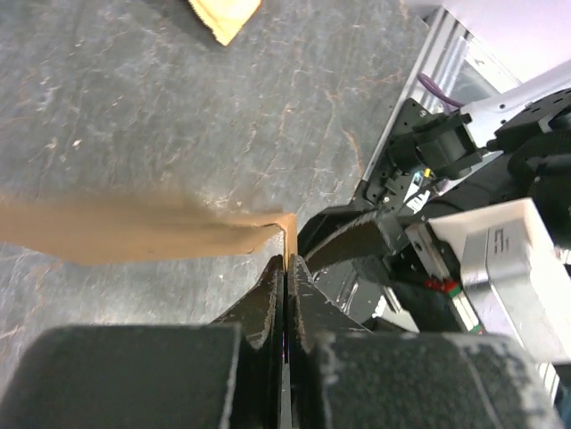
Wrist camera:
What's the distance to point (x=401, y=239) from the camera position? 17.1 centimeters
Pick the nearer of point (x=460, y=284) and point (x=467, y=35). Point (x=460, y=284)
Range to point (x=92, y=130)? 41.1 centimeters
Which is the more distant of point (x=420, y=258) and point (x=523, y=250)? Point (x=420, y=258)
